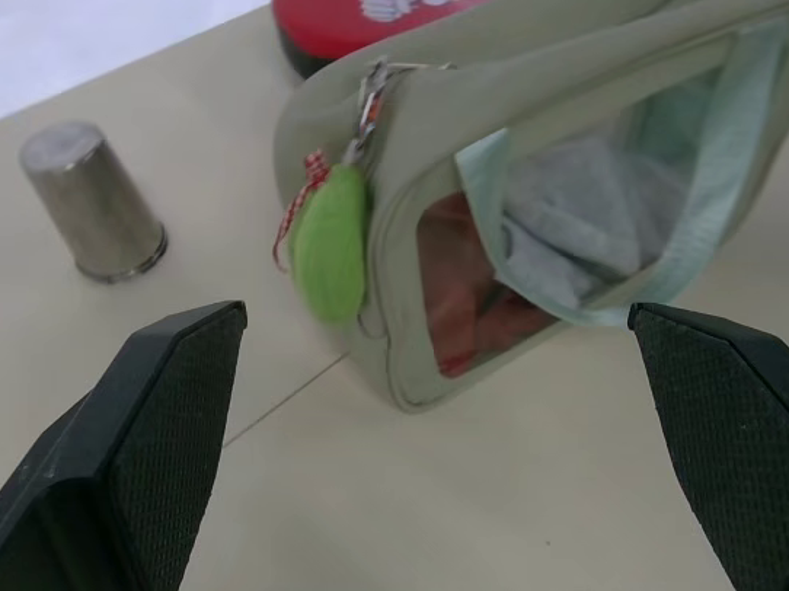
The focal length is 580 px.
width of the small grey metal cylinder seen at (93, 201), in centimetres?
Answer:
5.3
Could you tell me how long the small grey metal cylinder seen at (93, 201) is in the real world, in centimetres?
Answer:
10.2
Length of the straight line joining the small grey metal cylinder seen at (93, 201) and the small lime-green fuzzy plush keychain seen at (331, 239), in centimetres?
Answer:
21.7
